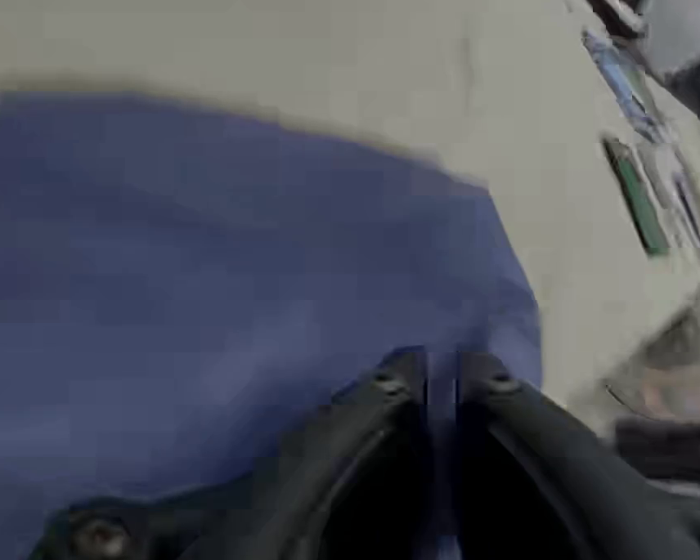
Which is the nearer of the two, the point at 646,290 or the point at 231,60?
the point at 231,60

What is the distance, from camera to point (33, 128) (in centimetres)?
14.0

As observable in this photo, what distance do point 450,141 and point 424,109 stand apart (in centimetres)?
2.8

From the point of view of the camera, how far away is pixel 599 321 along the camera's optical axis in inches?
13.44

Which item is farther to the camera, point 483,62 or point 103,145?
point 483,62

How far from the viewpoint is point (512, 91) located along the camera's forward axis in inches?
15.49

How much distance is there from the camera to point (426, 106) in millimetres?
298

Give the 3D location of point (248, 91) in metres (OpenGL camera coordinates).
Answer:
(-0.052, 0.088, -0.211)

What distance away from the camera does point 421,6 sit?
0.347m

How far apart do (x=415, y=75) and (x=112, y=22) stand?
0.684 feet

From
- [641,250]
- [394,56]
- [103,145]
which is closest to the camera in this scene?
[103,145]

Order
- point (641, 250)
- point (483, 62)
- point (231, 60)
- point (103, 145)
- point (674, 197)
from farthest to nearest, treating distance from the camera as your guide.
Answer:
1. point (674, 197)
2. point (641, 250)
3. point (483, 62)
4. point (231, 60)
5. point (103, 145)

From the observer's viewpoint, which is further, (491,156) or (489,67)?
(489,67)

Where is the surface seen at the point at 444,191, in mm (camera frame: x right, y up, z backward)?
(53, 49, -257)

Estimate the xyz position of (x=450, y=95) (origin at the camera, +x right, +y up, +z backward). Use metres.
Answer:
(0.075, 0.138, -0.324)

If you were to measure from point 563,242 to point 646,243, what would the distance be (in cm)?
19.9

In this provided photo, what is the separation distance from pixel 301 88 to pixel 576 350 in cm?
25.3

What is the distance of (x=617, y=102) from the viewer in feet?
2.069

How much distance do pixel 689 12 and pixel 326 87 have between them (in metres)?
6.090

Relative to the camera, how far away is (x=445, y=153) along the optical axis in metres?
0.293

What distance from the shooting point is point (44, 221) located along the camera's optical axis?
13.8 cm

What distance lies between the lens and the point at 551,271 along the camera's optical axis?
0.322 m

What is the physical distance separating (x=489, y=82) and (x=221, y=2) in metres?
0.252
